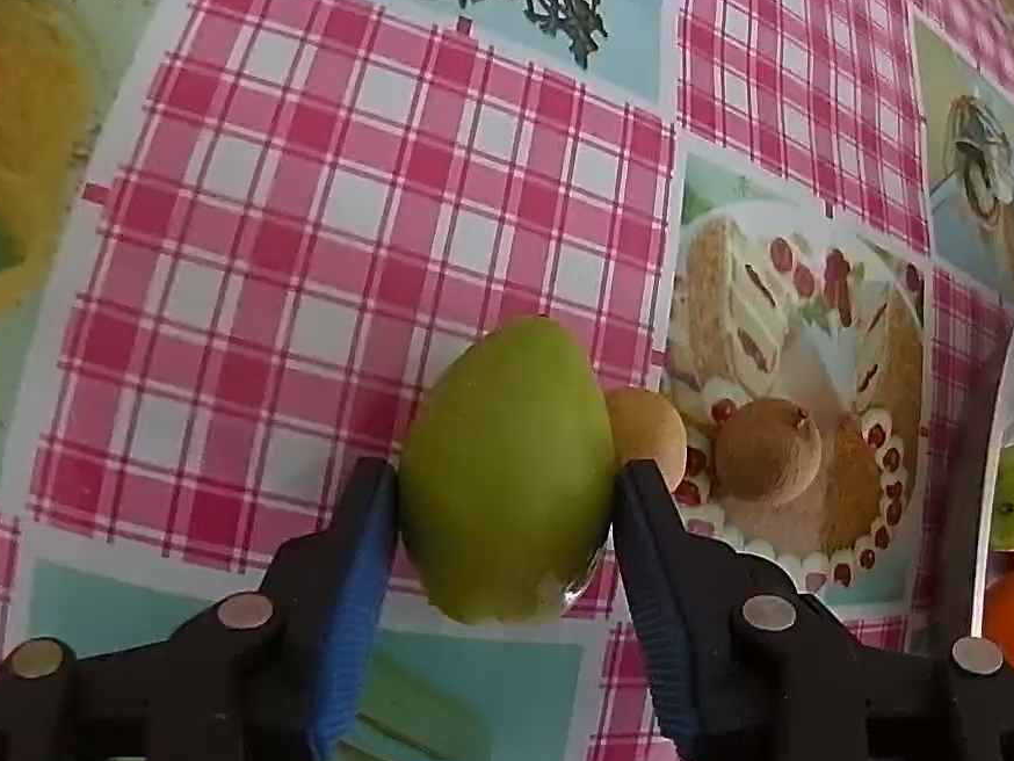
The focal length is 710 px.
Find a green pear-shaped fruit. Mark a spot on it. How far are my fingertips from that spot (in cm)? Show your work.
Where the fingertips would meet: at (495, 475), depth ≈ 13.1 cm
Green pear-shaped fruit: at (506, 471), depth ≈ 10.6 cm
Ahead = object depth − fingertip depth = 10.6 − 13.1 = -2.5 cm
Right of the fingertips ≈ 0.2 cm
Down from the fingertips ≈ -0.7 cm
Distance = √(ahead² + right² + down²) = √((-2.5)² + 0.2² + (-0.7)²) = 2.6 cm
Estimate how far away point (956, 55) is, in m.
0.27
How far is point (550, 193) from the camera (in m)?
0.16
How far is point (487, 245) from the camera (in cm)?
15.1
